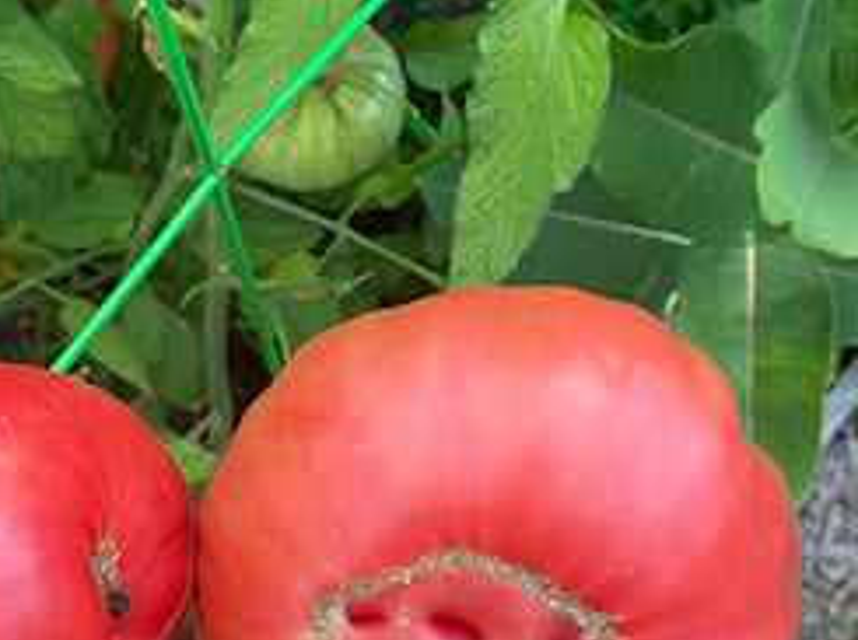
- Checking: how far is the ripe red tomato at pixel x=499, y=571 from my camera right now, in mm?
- 492 millimeters
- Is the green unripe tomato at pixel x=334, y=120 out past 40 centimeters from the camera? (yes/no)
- Yes
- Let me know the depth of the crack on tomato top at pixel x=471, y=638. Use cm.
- 49.9 centimeters
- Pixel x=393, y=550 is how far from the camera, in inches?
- 19.3 inches
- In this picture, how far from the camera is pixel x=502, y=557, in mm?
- 490 millimeters
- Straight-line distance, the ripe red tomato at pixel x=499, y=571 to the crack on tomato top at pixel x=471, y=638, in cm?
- 1.8 centimeters
